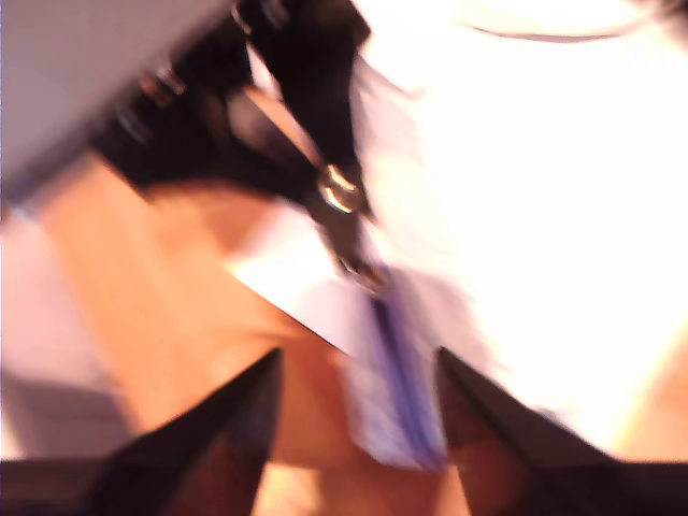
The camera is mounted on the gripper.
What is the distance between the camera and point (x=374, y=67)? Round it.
12 inches.
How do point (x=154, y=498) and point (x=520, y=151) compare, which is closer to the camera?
Point (x=154, y=498).
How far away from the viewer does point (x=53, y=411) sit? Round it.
10 inches.
